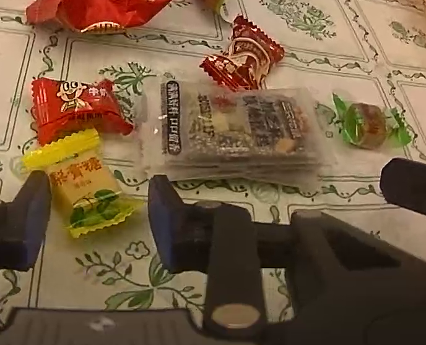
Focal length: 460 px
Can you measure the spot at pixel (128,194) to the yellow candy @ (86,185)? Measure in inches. 0.9 inches
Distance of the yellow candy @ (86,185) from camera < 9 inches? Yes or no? Yes.
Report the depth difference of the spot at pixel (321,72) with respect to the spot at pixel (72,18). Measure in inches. That's about 2.7 inches.
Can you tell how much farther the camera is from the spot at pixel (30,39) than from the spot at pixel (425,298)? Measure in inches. The spot at pixel (30,39) is farther by 5.3 inches.
